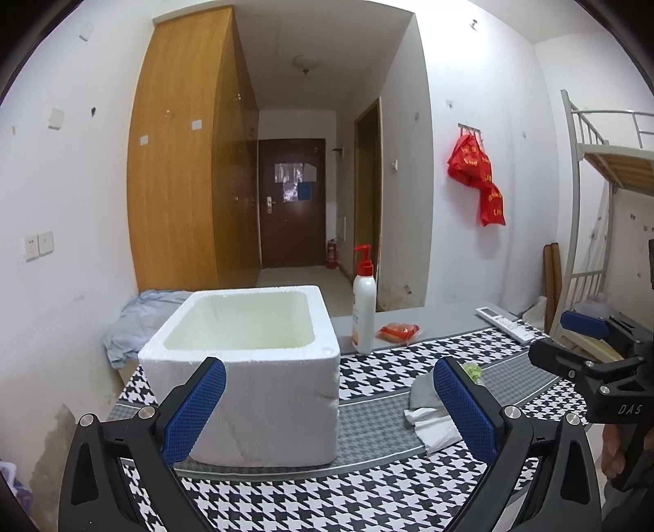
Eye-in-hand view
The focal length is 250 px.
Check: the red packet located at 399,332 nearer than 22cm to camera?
No
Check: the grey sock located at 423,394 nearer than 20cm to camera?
No
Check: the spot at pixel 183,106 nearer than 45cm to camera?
No
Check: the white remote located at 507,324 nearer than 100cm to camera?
Yes
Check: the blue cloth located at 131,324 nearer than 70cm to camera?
No
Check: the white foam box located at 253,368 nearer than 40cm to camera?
Yes
